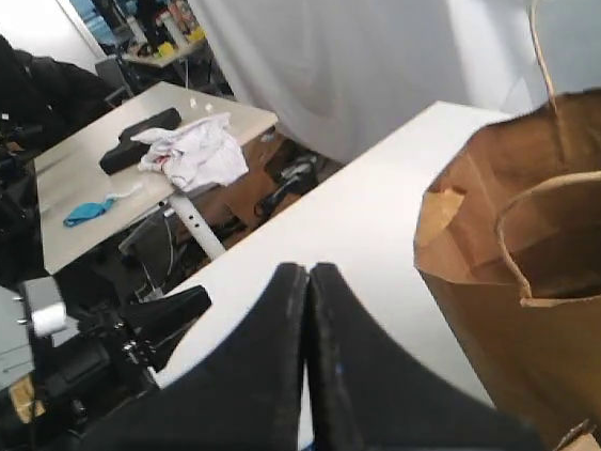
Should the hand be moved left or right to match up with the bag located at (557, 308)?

right

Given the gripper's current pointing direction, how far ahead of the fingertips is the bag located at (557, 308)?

approx. 106 mm

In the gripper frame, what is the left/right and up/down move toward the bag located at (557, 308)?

118 mm right and 66 mm down

